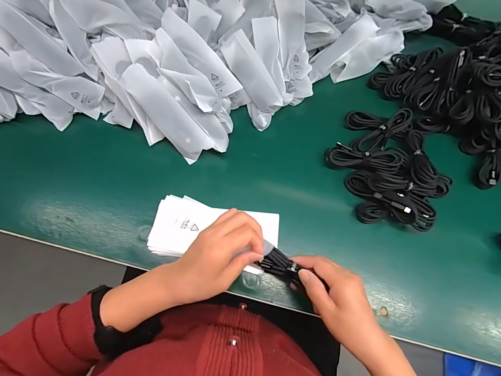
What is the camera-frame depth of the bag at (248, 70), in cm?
42.4
